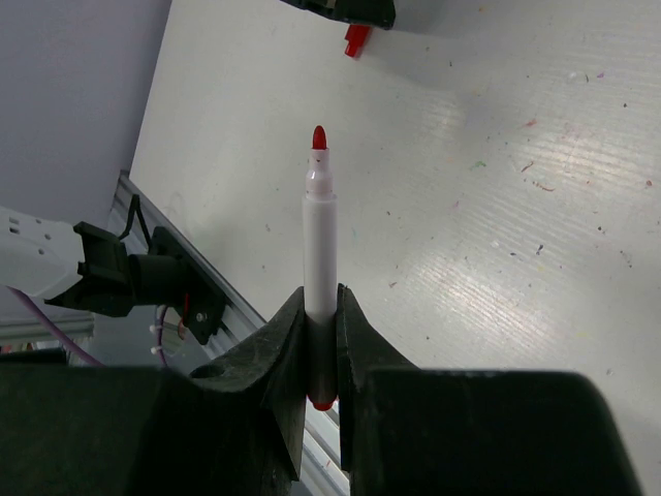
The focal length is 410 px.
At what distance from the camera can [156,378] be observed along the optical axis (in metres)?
0.034

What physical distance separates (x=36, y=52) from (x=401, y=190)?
579mm

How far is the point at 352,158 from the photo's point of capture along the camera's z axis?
0.350 metres

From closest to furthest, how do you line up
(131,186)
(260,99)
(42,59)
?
1. (260,99)
2. (42,59)
3. (131,186)

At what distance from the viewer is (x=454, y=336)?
0.912 feet

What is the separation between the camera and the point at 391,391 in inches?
1.30

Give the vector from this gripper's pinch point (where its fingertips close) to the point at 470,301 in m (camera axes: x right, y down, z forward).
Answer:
(0.094, 0.019, 0.123)

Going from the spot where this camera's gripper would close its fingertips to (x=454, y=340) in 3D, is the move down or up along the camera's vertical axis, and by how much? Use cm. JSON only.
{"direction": "down", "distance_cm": 4.6}

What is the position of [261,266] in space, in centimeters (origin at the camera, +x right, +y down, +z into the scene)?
(-8.1, 2.1, 42.7)

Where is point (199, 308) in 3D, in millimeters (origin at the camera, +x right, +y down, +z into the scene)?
(-166, 75, 483)

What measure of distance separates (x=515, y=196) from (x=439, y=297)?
8.5 cm

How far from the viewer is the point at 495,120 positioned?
0.878ft

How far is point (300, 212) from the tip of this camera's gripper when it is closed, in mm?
249

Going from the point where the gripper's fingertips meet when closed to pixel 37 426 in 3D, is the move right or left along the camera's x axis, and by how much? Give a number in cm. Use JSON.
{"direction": "left", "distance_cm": 1.8}

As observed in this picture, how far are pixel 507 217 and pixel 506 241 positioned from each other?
1.5 centimetres

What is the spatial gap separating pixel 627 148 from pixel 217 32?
48.7 cm

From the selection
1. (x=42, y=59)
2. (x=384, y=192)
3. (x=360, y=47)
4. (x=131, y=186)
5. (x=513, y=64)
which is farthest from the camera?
(x=131, y=186)

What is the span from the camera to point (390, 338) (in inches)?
12.35

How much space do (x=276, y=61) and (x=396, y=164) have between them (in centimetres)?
20.6

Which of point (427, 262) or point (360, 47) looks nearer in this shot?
point (427, 262)

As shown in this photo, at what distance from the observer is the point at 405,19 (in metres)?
0.321

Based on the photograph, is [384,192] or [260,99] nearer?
[384,192]

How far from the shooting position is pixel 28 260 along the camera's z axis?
355mm

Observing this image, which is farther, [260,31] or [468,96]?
[260,31]

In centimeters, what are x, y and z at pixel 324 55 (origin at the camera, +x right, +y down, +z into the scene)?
(-1.3, -17.9, 38.1)

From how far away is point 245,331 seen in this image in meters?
0.438

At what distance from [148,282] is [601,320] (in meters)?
0.440
